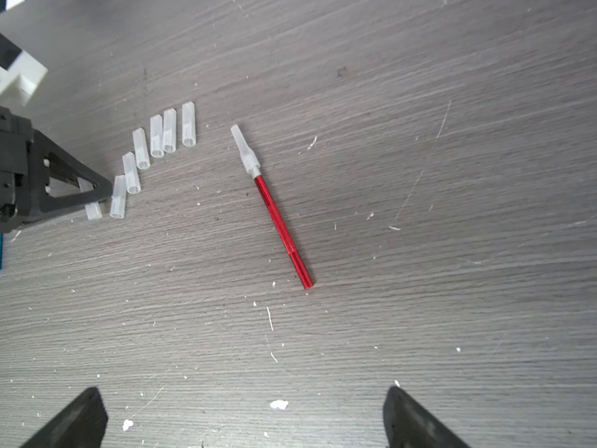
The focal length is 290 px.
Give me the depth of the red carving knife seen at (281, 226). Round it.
23 centimetres
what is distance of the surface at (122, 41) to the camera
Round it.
32 centimetres
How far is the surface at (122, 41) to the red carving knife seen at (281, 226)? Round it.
30 centimetres
